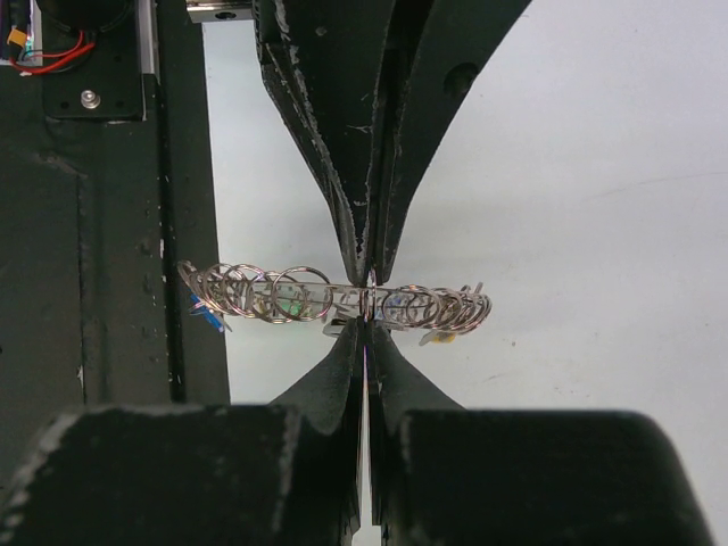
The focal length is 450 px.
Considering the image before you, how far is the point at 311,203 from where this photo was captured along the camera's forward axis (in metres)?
0.386

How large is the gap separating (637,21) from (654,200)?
0.210 m

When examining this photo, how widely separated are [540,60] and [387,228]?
421mm

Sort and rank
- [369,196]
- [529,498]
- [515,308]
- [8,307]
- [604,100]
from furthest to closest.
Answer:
[604,100] → [515,308] → [8,307] → [369,196] → [529,498]

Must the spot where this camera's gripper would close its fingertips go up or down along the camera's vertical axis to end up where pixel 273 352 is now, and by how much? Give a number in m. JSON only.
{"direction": "down", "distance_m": 0.045}

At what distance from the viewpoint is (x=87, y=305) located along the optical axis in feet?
1.103

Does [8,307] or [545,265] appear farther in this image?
[545,265]

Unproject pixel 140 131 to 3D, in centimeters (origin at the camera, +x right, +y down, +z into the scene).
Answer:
(-18.9, -11.9, 36.3)

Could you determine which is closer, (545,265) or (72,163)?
(72,163)

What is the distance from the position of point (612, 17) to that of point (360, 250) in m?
0.520

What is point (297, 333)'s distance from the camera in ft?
1.208

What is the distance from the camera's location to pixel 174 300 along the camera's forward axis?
1.165 feet

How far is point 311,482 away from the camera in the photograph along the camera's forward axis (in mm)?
44

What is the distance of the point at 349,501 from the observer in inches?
2.44

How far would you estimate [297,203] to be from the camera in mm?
384

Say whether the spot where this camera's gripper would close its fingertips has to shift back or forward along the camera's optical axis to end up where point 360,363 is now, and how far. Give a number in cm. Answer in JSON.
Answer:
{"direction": "back", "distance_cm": 4.8}

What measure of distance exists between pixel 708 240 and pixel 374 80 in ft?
1.698

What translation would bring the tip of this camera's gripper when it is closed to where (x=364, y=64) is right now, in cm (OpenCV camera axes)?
(0.0, -6.2, -5.6)

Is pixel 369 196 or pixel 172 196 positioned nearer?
pixel 369 196

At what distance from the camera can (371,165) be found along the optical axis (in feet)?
0.391

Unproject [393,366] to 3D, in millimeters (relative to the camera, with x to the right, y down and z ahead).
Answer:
(5, 20, 98)

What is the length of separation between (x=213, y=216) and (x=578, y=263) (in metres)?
0.343

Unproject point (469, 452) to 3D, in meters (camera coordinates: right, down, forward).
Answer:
(0.007, 0.013, 0.032)

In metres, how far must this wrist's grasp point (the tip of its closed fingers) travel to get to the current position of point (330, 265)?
0.235

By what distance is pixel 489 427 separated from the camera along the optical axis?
33 millimetres

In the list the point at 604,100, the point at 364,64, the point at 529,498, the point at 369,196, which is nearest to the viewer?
the point at 529,498

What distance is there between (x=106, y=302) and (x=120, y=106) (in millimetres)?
160
